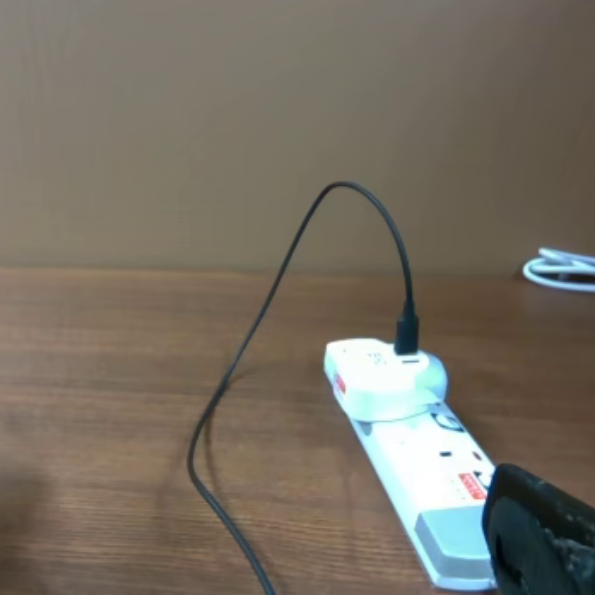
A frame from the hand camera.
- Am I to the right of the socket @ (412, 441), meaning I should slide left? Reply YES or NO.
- NO
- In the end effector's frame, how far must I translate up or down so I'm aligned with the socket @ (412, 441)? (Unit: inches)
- down 6.3 inches
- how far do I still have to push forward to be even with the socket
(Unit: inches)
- approximately 7.9 inches
